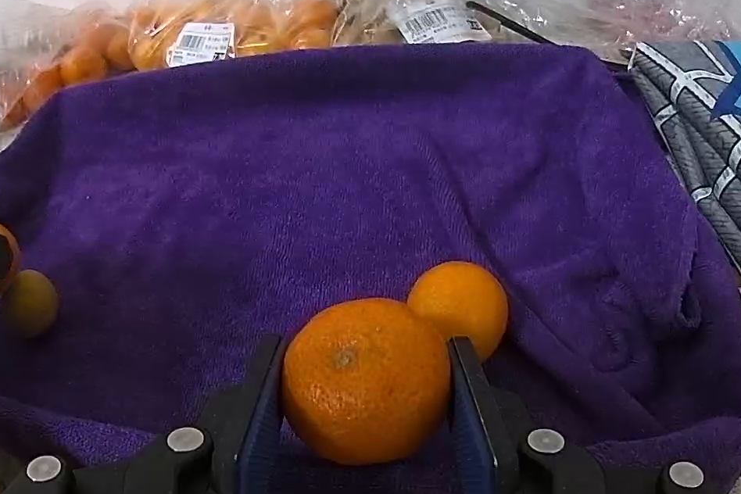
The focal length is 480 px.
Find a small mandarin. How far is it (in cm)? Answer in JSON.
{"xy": [458, 297], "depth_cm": 13.6}
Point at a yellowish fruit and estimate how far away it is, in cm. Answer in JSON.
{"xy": [31, 301], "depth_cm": 15.8}
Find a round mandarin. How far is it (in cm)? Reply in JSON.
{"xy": [367, 391], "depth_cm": 9.3}
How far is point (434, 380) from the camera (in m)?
0.098
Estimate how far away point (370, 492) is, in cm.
10.2
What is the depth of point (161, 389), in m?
0.151
